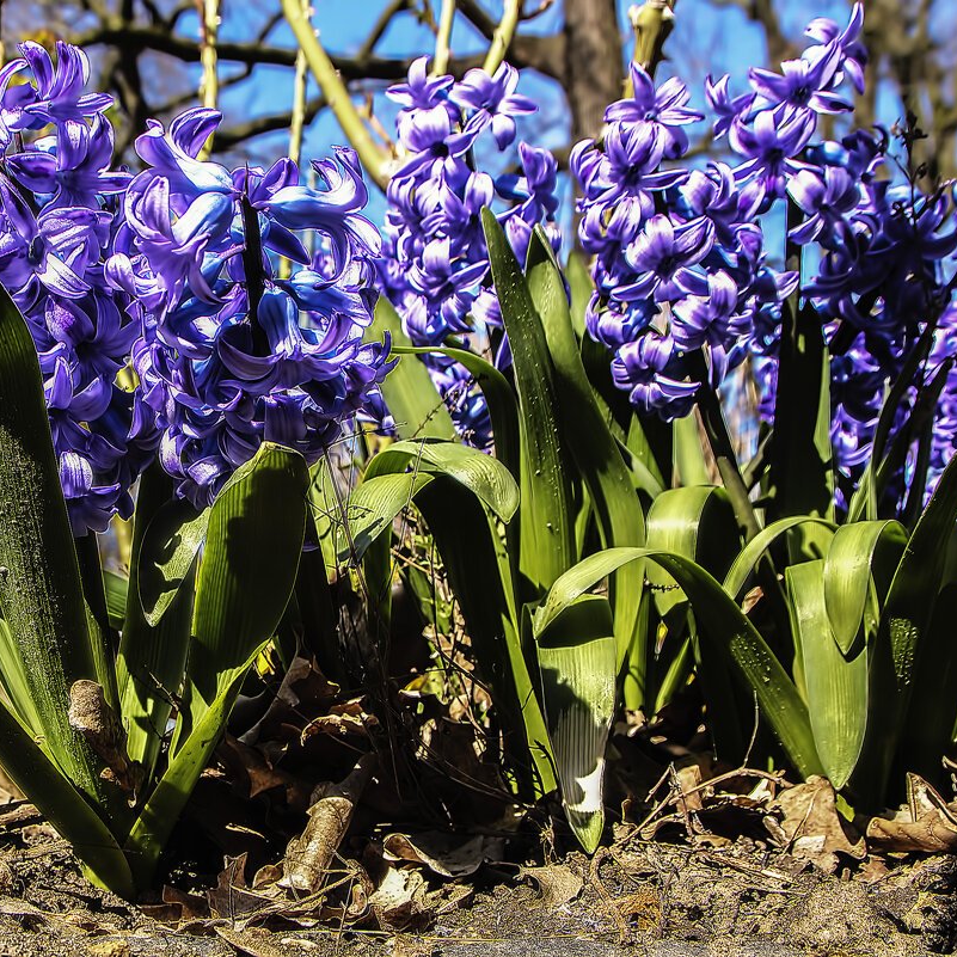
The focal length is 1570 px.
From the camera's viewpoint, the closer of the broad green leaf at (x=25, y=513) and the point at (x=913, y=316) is the broad green leaf at (x=25, y=513).
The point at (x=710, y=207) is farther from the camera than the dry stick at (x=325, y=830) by 10.4 cm.
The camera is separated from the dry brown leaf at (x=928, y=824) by 59.7 cm.
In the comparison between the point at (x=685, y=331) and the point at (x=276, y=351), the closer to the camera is the point at (x=276, y=351).
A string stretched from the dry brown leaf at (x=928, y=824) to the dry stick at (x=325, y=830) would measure 23.0 cm.
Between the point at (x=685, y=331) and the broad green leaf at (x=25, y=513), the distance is 30.4 cm.
